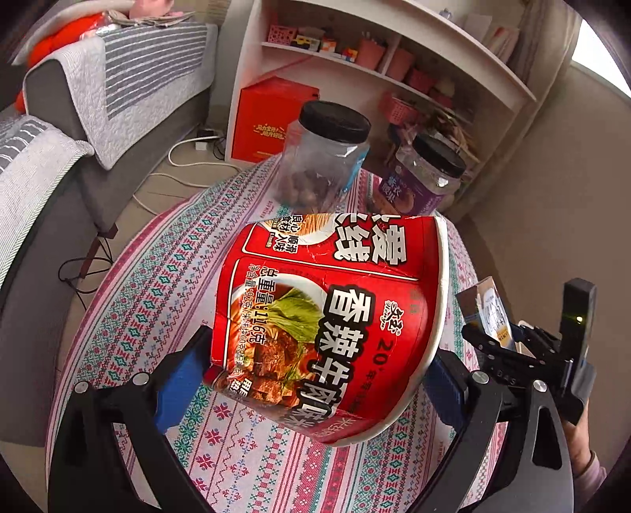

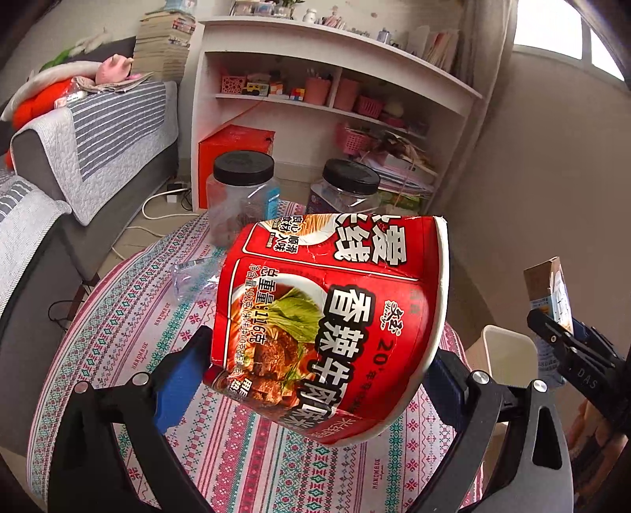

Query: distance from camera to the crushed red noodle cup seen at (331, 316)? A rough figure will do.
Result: ~8 centimeters
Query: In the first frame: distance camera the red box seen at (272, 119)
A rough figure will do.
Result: ~72 centimeters
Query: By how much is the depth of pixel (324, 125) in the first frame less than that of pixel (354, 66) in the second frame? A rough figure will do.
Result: 32 centimeters
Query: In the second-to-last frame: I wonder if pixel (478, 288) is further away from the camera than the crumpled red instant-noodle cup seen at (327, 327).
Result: yes
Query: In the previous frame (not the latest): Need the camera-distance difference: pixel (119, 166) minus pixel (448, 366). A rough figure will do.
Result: ~37 centimeters
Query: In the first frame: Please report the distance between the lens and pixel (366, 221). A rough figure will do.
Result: ~10 centimeters
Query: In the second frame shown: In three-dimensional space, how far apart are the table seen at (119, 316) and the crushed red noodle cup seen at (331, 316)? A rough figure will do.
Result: ~34 centimeters
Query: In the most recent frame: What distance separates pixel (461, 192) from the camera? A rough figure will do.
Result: ~90 centimeters
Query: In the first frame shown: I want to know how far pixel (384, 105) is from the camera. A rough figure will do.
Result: ~91 centimeters
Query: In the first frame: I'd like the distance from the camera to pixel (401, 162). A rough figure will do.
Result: ~33 centimeters
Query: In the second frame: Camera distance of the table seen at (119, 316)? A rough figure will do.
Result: ~26 centimeters
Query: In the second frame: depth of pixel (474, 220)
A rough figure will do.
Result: ~83 centimeters
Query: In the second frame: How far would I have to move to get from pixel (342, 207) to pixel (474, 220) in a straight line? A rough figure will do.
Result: ~78 centimeters
